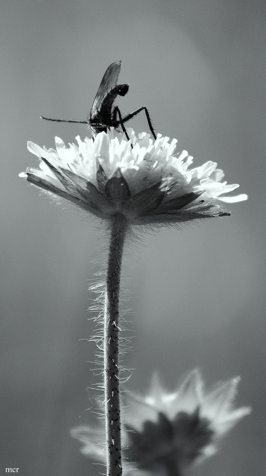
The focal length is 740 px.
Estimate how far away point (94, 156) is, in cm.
9.5
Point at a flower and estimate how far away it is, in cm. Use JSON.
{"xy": [131, 179], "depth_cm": 9.4}
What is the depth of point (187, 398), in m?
0.103
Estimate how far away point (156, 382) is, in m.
0.105
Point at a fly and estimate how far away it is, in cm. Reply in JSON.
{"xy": [105, 105], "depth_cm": 11.7}
